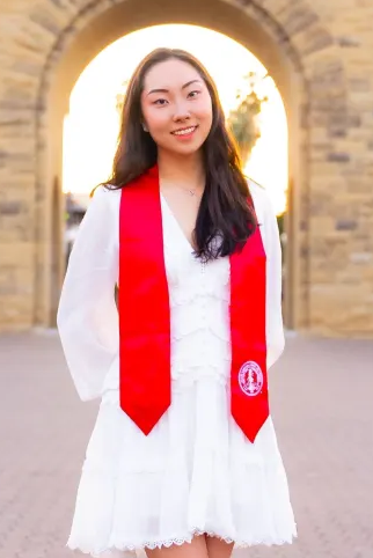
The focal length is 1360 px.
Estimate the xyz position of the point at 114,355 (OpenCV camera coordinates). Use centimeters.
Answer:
(-20, 21, 375)

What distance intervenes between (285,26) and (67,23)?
4239mm

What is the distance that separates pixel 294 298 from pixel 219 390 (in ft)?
78.0

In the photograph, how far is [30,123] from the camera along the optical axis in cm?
2640

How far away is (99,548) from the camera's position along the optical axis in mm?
3531

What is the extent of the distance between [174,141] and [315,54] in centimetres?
2322

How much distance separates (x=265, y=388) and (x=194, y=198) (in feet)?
1.80

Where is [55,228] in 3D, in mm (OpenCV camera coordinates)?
(-2649, -1016, 27338)

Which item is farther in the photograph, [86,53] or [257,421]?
[86,53]

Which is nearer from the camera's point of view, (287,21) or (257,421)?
(257,421)

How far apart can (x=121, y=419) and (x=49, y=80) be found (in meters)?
23.5

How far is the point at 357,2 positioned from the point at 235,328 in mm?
23874

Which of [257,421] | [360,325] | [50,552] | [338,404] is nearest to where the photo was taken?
[257,421]

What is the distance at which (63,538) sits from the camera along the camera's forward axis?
7.54m

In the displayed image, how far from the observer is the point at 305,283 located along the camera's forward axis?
26.4 meters

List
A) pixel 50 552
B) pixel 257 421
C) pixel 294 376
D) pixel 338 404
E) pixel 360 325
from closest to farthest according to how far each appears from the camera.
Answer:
pixel 257 421 → pixel 50 552 → pixel 338 404 → pixel 294 376 → pixel 360 325

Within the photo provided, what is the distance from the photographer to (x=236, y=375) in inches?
138

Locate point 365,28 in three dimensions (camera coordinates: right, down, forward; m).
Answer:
(3.49, -4.90, 26.49)

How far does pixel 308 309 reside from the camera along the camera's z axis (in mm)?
26318

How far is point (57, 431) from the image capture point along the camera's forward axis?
40.1 feet

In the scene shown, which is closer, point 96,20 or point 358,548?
point 358,548

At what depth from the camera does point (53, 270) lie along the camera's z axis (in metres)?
27.1

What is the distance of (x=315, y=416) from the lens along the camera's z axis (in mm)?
13440
